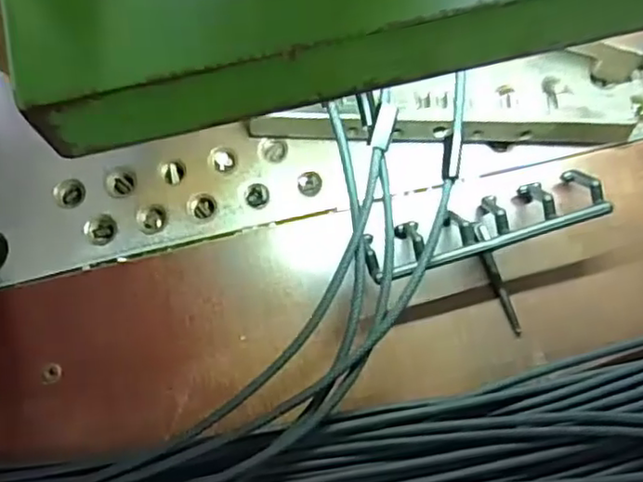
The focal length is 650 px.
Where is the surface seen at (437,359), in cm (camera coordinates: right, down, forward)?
(5.2, 5.3, 29.3)

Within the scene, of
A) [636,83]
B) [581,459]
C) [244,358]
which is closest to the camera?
[581,459]

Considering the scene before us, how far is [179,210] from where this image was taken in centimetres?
31.0

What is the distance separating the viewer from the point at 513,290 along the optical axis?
11.80 inches

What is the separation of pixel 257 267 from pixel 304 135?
0.070 meters

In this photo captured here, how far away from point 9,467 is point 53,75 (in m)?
0.179

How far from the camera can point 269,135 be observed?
1.041 ft

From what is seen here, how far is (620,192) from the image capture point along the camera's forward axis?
314mm

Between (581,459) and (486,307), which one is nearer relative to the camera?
(581,459)

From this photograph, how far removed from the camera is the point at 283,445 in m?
0.263

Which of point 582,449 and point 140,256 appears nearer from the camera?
point 582,449

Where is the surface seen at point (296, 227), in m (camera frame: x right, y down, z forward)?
(-0.012, -0.006, 0.309)

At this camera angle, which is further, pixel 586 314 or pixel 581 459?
pixel 586 314

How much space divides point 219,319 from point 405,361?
0.282 feet

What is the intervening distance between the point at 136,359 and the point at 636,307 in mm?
230

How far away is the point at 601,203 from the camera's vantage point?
28.2 cm

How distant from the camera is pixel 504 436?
26.8cm

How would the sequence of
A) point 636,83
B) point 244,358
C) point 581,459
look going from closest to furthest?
point 581,459
point 244,358
point 636,83

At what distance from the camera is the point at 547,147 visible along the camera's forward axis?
31.4 cm

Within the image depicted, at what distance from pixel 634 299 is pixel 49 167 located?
284 mm

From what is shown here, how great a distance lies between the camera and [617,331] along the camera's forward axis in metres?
0.299

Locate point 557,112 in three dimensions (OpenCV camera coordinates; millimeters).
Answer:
(109, -59, 303)

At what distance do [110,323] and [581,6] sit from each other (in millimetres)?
228
